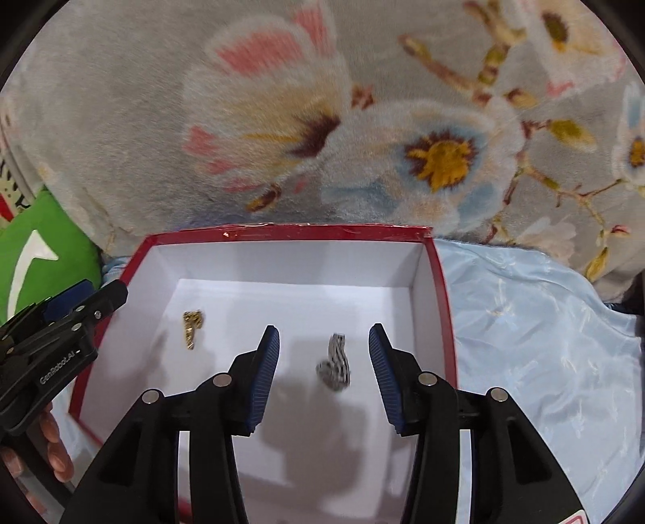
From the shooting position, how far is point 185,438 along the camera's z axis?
0.595ft

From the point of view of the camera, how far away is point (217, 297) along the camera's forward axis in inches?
11.49

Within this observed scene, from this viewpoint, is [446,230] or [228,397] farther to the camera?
[446,230]

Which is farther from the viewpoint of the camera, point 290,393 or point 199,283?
point 199,283

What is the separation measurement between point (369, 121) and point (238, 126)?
0.383 feet

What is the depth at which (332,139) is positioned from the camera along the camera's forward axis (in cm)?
20.2

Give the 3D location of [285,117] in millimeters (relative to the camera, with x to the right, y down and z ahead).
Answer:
(-33, -131, 182)

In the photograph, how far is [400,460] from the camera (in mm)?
161

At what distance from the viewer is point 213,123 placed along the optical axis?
7.30 inches

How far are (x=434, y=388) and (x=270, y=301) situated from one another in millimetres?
231

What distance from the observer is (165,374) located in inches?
9.09

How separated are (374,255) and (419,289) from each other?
54 mm

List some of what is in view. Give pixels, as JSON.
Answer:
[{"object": "silver chain", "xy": [334, 367]}]

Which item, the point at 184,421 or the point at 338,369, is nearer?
the point at 184,421

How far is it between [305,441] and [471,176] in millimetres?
296

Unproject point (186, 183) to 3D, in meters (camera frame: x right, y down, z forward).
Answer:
(-0.165, -0.105, 0.253)

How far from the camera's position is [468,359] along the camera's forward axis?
21.4cm

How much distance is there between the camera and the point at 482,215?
10.03 inches
